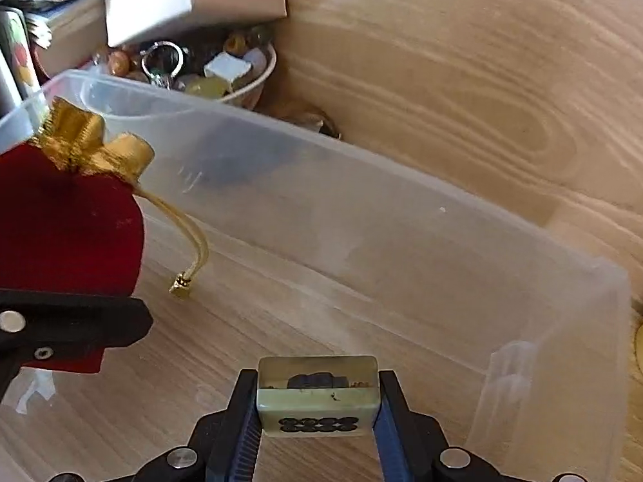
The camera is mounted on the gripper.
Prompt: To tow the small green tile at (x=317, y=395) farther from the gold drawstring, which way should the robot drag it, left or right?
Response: Right

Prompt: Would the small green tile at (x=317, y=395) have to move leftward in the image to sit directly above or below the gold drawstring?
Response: Yes

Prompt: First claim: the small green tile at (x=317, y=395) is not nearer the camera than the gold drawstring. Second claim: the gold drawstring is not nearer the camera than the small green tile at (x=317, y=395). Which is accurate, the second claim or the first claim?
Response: The second claim

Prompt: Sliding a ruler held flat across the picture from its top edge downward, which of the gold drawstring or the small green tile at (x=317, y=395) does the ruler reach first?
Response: The gold drawstring

